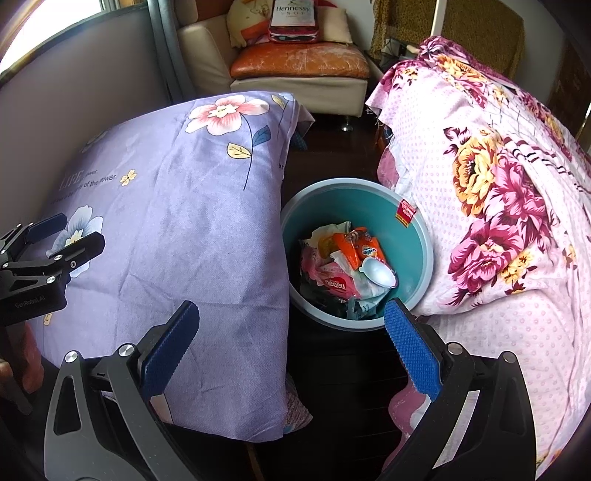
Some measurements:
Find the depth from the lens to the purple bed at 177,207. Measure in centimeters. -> The purple bed at 177,207 sits about 27.2 centimeters away.
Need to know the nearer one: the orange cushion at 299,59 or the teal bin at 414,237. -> Looks like the teal bin.
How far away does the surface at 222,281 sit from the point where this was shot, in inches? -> Depth: 8.7 inches.
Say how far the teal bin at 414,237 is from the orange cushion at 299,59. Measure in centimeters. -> approx 93.3 centimeters
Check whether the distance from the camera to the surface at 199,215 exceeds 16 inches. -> no
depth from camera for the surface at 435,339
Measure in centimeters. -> About 6.9 centimeters from the camera.
